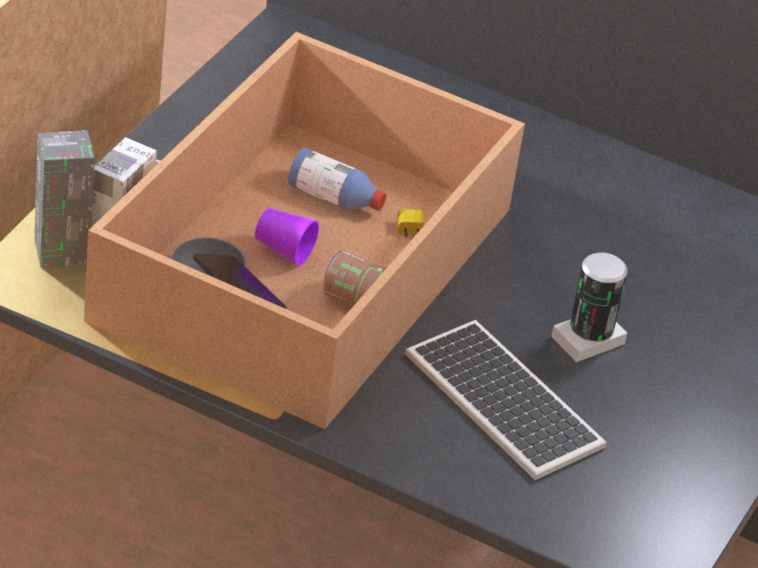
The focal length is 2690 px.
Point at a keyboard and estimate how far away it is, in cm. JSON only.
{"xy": [505, 399], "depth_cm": 384.4}
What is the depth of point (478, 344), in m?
3.93
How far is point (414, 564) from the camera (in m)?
4.58
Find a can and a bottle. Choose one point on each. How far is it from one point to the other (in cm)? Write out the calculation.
Can: pixel (598, 297), depth ≈ 389.1 cm
Bottle: pixel (334, 181), depth ≈ 411.9 cm
Difference in the image plane ≈ 42.4 cm
Depth difference = 411.9 - 389.1 = 22.8 cm
Total distance = √(difference in the image plane² + depth difference²) = √(42.4² + 22.8²) = 48.1 cm
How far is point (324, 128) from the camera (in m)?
4.28
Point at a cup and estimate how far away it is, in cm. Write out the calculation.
Pixel: (287, 234)
Edge pixels: (277, 251), (296, 214)
Span in the image = √((296 - 277)² + (251 - 214)²) = 42 px
True span ≈ 6.2 cm
Depth = focal length × true span / span in the image = 2690 × 6.2 / 42 = 397.1 cm
